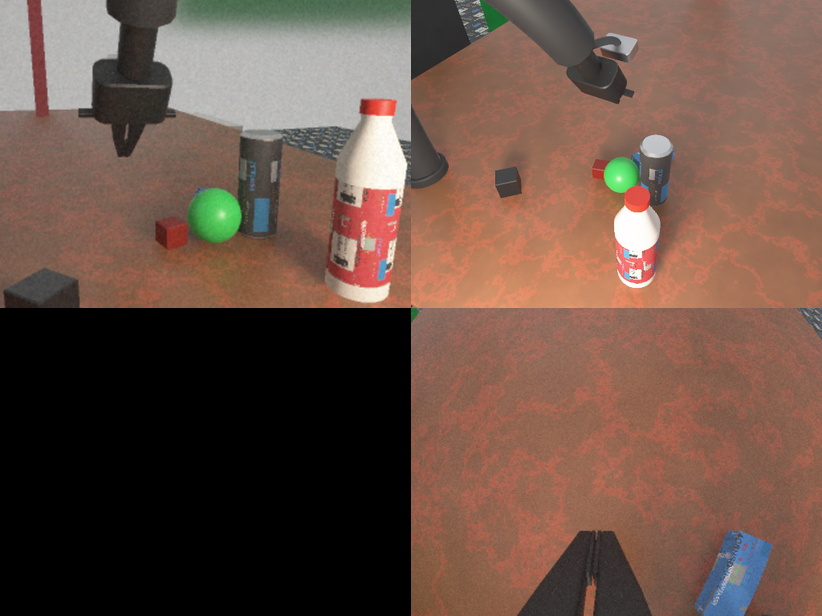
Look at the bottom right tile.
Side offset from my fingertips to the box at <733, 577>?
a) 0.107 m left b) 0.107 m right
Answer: b
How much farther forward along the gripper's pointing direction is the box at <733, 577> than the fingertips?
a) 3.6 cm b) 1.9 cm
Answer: b
